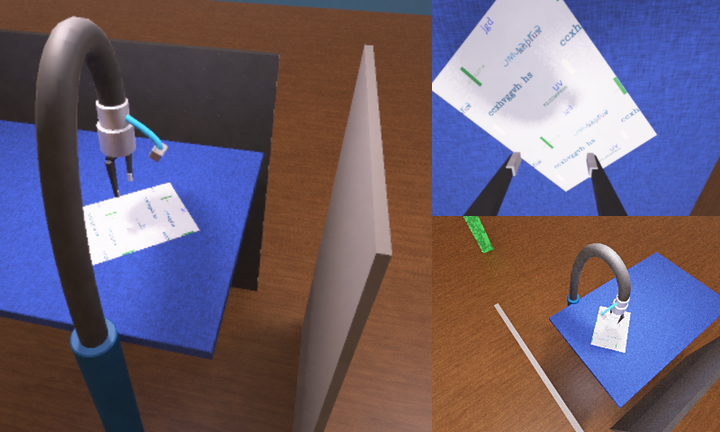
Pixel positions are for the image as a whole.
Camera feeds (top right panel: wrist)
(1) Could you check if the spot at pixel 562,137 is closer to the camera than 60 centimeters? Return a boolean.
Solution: True
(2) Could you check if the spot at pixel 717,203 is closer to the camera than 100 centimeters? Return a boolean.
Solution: False
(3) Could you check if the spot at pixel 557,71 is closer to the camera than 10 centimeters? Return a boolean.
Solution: False
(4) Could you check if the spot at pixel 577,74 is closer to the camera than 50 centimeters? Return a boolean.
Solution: True
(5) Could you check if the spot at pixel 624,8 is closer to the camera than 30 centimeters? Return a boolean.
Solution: True
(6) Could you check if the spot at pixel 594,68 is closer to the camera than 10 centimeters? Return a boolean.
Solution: False
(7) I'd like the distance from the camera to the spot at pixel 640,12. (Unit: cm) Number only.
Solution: 20.4
